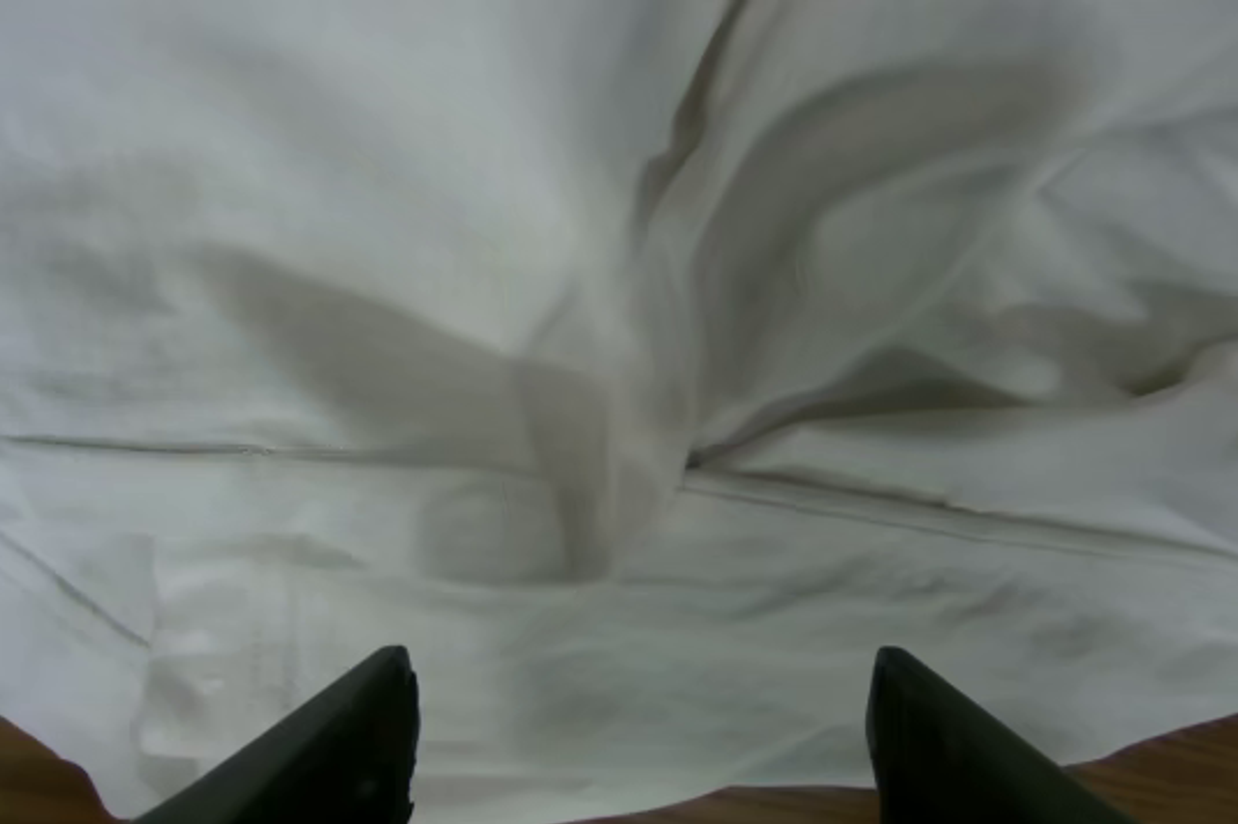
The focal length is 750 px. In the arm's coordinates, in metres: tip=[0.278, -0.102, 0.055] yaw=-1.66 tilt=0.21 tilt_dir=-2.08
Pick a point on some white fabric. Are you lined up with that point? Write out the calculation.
White fabric: at (341, 336)
Going straight down, the gripper lands at: (594, 474)
Gap right in the image ≈ -0.042 m
Gap up in the image ≈ 0.022 m
Image right, in the arm's axes = (cos(yaw), sin(yaw)) = (cos(-1.66), sin(-1.66)) = (-0.089, -0.996)
Image up, in the arm's axes = (-sin(yaw), cos(yaw)) = (0.996, -0.089)
Move = gap right * image right + gap up * image up = -0.042 * (-0.089, -0.996) + 0.022 * (0.996, -0.089) = (0.026, 0.040) m
Goal = tip + move = (0.278, -0.102) + (0.026, 0.040) = (0.304, -0.062) m
Length of the move = sqrt(0.026^2 + 0.040^2) = 0.048 m
Lined up (within 0.02 m)? 0.048 >= 0.02, so no
